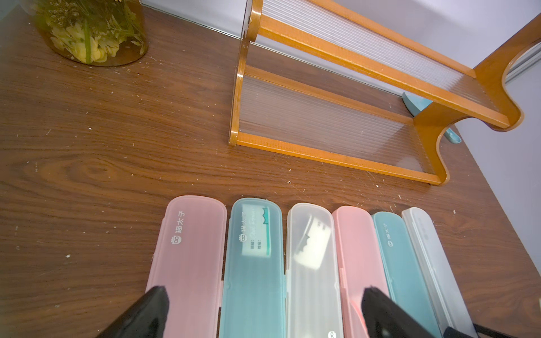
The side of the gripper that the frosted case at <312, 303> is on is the right.
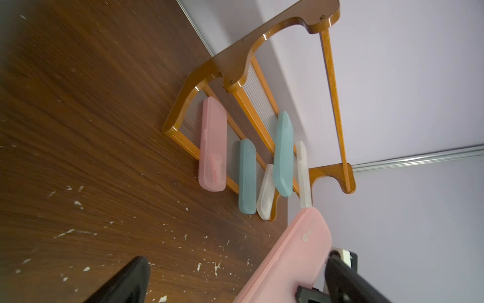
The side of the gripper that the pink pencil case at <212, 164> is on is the left.
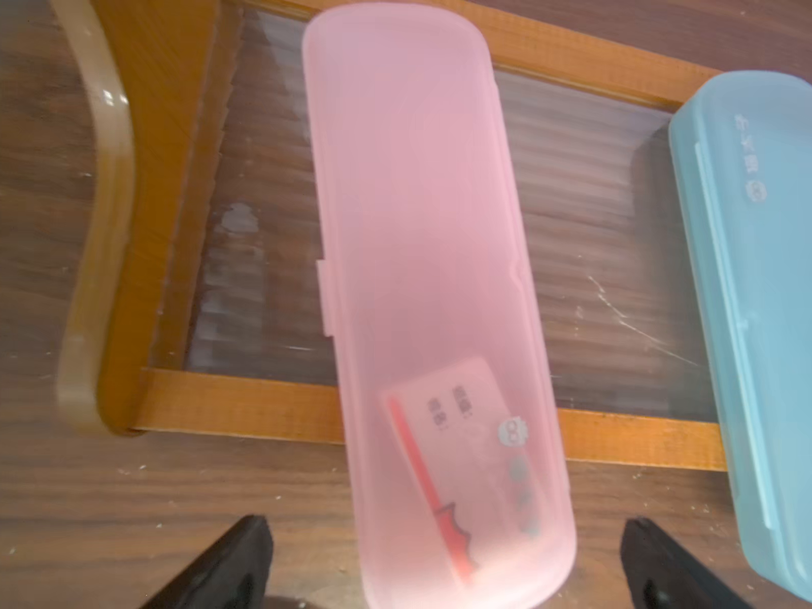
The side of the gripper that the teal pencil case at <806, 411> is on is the right.
